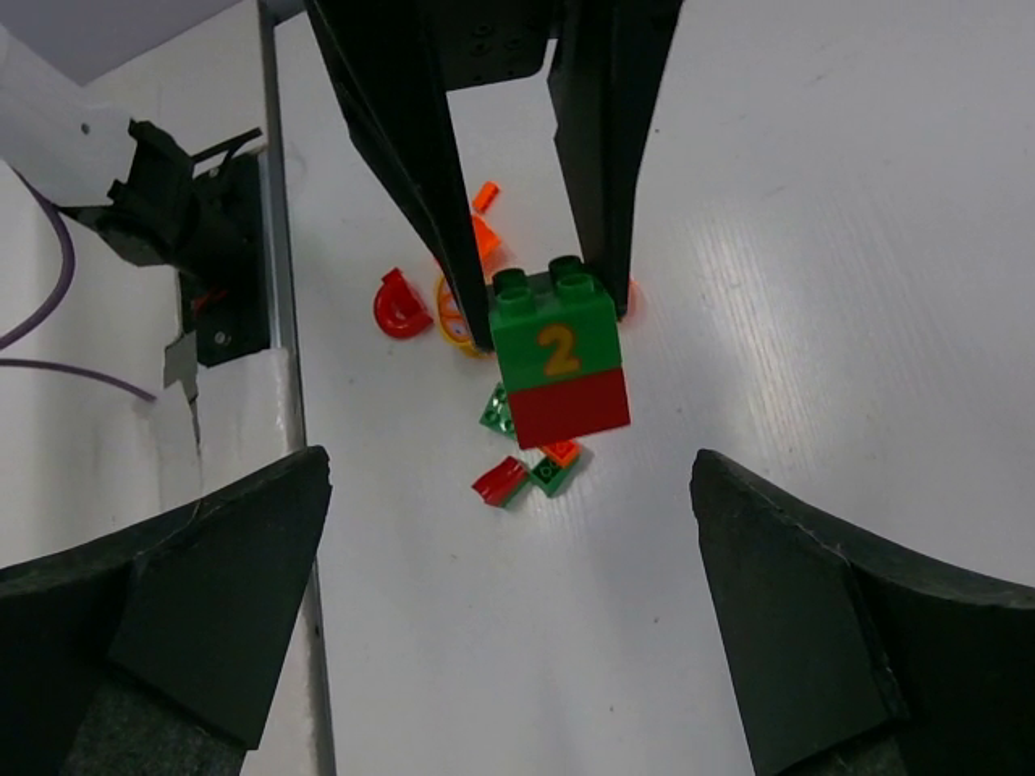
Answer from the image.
Input: What's the actual width across the green lego at x=552, y=319?
A. 0.031 meters
B. 0.045 meters
Output: A
Input: Estimate the camera's range to the green lego at x=552, y=319.
A. 0.090 meters
B. 0.158 meters
C. 0.030 meters
D. 0.052 meters
Output: B
